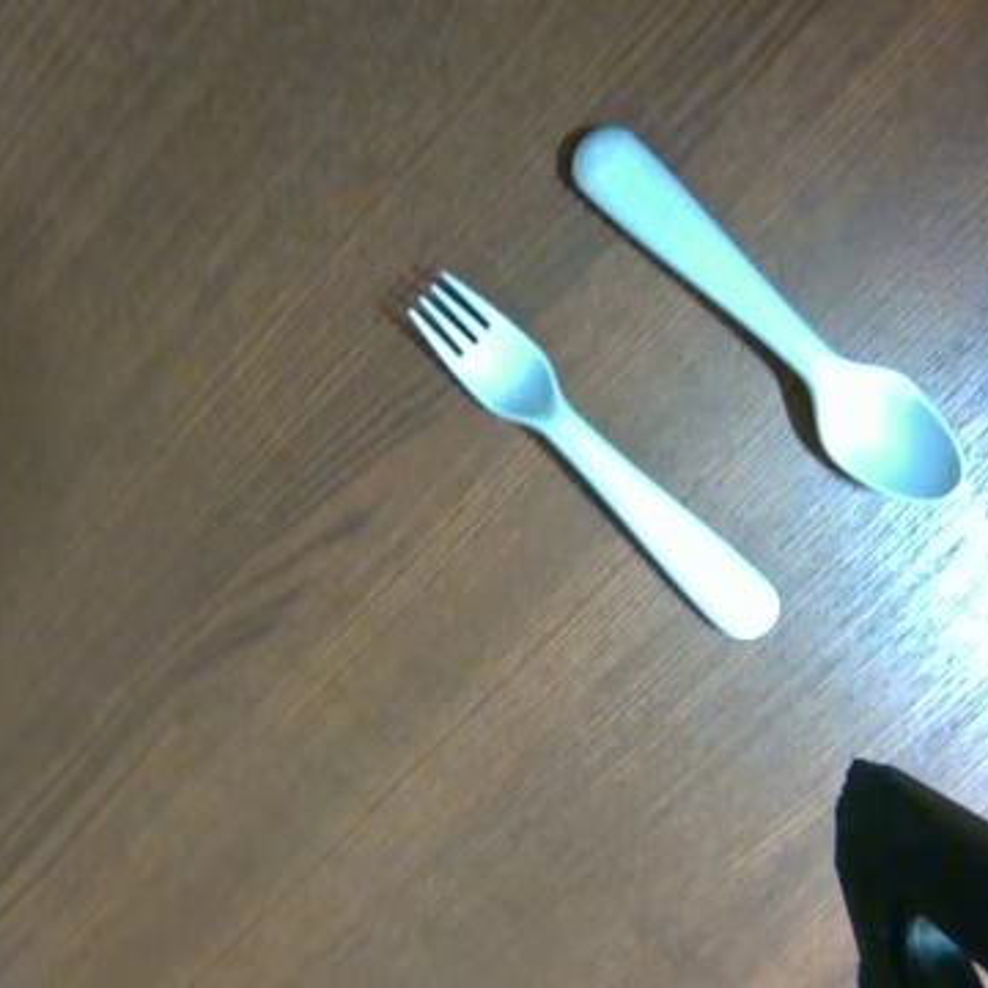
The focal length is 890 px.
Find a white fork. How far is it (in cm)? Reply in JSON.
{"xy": [495, 360], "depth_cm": 29.2}
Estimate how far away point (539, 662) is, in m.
0.312
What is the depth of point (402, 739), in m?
0.321
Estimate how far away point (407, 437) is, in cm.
30.4
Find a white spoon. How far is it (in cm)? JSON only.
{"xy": [893, 448], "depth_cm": 28.4}
